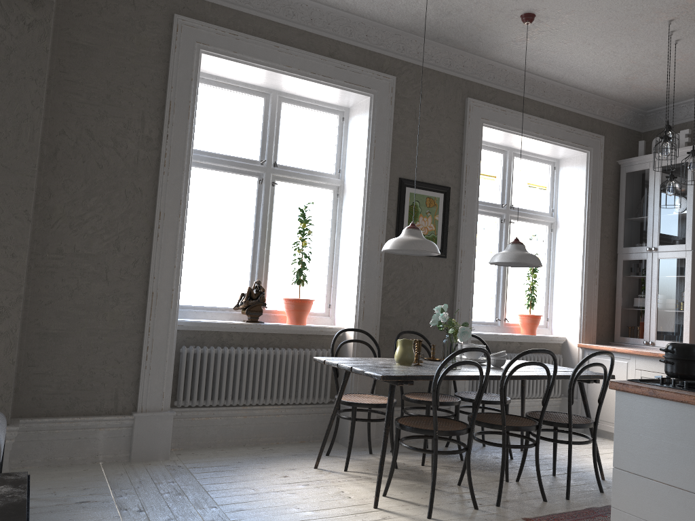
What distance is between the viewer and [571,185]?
619 cm

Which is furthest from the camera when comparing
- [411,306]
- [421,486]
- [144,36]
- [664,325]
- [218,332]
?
[664,325]

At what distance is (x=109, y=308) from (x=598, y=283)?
4.52 m

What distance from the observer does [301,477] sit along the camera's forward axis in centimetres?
375

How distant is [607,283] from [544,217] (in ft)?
3.04

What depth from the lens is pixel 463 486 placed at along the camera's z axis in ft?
12.4

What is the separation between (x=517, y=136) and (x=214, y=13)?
114 inches

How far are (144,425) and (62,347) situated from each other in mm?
709

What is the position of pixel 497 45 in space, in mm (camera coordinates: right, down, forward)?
(1022, -1776, 4969)

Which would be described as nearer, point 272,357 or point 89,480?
point 89,480

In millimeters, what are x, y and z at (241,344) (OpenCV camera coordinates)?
(-985, 625, 4480)

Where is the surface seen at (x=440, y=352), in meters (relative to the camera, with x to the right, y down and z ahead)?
(0.57, 0.78, 5.11)

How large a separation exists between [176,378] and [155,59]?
219cm

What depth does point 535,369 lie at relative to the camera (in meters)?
4.22

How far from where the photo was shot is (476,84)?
212 inches

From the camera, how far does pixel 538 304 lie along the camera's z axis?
36.3 ft

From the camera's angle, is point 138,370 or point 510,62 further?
point 510,62

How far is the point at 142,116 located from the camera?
3975 millimetres

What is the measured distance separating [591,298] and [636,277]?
478 mm

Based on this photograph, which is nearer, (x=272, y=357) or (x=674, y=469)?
(x=674, y=469)

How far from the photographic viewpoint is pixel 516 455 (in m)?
4.70

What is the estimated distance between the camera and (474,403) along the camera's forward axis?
342 cm

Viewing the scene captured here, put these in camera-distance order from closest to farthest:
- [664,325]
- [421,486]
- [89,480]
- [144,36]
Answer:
[89,480] < [421,486] < [144,36] < [664,325]
